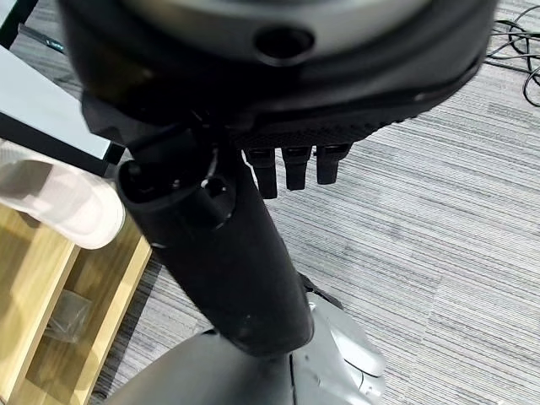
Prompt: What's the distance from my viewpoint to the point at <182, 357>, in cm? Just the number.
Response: 9.9

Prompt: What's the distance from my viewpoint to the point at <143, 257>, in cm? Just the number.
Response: 54.5

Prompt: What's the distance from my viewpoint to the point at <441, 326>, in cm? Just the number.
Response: 51.8

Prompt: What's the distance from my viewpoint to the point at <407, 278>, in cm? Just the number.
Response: 54.6

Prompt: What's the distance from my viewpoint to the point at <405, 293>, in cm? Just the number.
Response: 54.1

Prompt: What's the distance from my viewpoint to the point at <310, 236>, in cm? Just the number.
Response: 59.6

